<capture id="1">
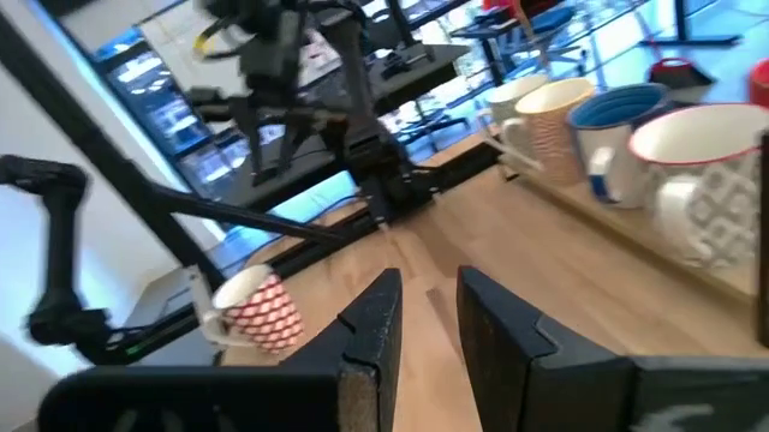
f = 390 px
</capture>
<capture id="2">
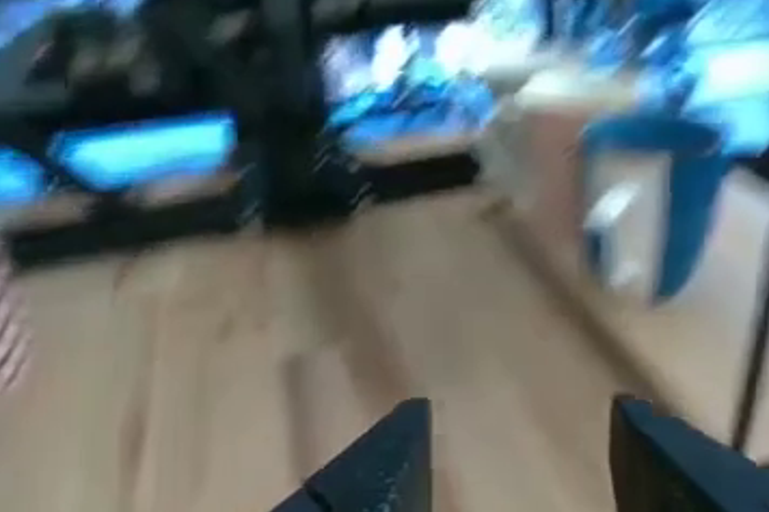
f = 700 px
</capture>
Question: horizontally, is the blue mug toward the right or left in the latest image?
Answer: right

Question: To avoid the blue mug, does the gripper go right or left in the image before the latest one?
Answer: left

